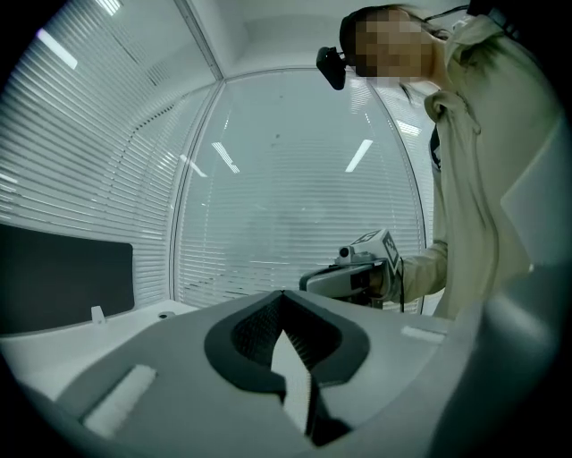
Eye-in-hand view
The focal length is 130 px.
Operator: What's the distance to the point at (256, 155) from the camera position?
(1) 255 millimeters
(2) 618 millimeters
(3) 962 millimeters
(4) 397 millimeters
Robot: (2) 618 millimeters
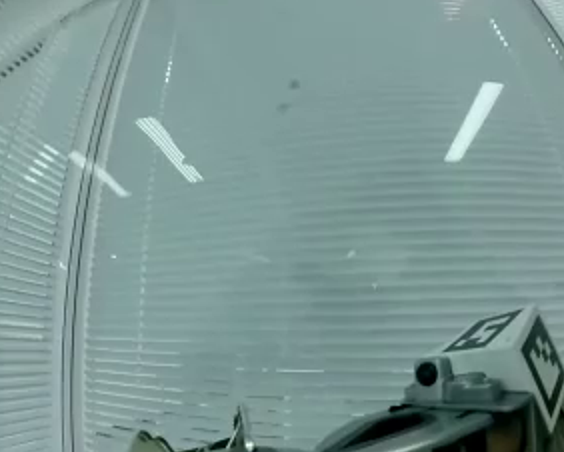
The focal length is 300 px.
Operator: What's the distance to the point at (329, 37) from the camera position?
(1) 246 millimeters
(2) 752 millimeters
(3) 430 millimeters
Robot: (2) 752 millimeters
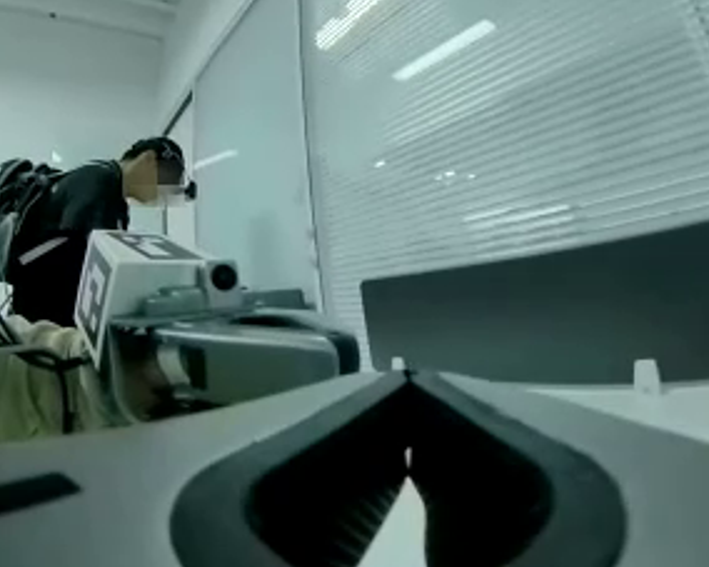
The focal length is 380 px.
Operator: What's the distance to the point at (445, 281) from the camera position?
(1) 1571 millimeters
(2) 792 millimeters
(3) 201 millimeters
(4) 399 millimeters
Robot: (2) 792 millimeters
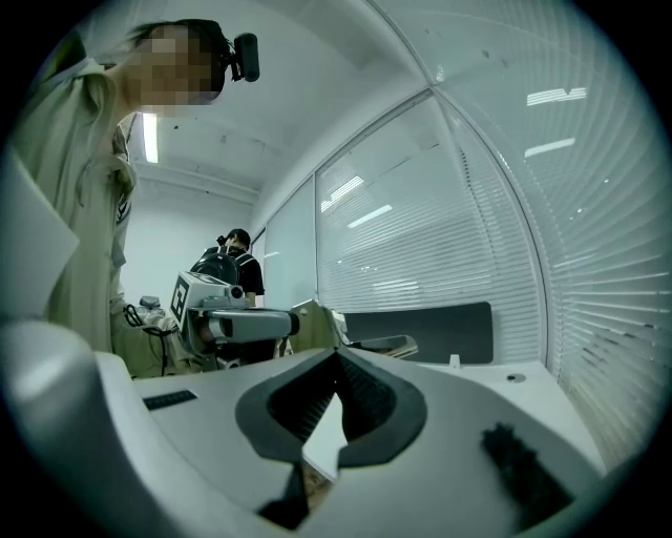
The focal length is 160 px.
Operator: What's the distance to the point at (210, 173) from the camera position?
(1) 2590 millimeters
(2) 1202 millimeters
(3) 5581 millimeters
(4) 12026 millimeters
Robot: (1) 2590 millimeters
